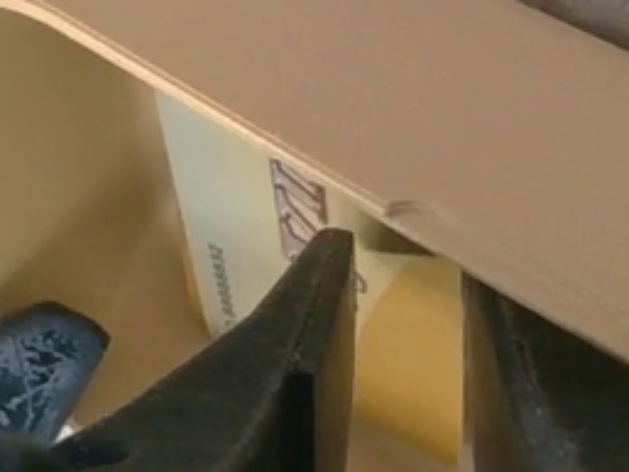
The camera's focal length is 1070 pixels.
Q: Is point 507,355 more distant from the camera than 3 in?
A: yes
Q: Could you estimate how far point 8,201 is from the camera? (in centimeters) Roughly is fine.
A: 17 cm
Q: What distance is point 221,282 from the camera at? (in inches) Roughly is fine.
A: 8 in
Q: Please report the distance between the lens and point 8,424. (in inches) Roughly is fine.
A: 7 in
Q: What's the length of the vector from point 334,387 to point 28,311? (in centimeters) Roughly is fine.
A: 9 cm
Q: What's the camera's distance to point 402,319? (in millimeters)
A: 175 mm
